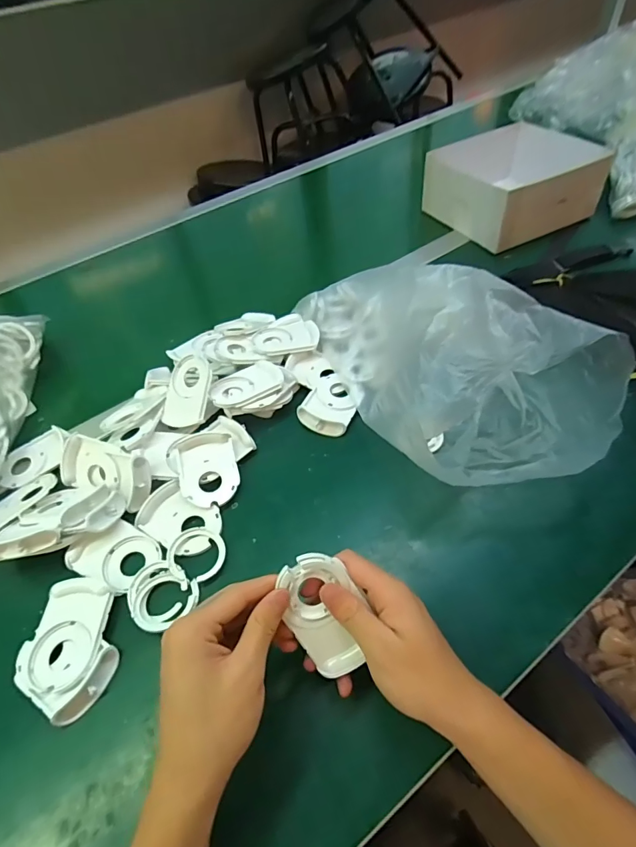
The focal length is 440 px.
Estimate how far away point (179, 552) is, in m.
0.396
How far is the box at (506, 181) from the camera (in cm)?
72.6
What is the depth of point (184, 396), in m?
0.486
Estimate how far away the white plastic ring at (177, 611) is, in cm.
37.9
